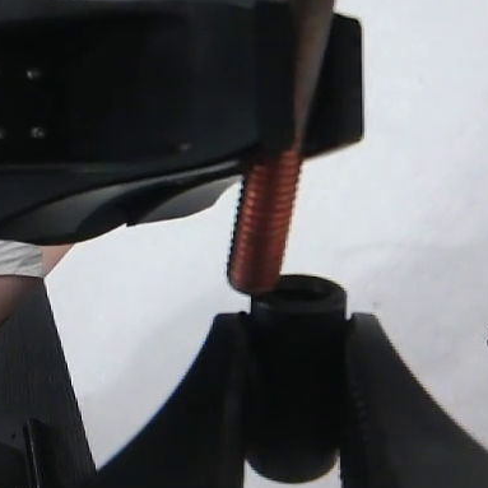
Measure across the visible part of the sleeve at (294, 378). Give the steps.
Physical size ≈ 3.5 cm
Edge pixels: (291, 483), (298, 276)
Apparent size = √((298 − 291)² + (483 − 276)²) = 207 px
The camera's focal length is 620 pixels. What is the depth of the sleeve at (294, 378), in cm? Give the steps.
Distance from the camera = focal length × physical size ÷ apparent size = 620 × 3.5 ÷ 207 = 10.5 cm
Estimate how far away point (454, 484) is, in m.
0.07
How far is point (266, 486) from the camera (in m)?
0.32
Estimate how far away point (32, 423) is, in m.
0.50
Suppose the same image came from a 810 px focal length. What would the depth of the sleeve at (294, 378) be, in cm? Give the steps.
Distance from the camera = focal length × physical size ÷ apparent size = 810 × 3.5 ÷ 207 = 13.7 cm
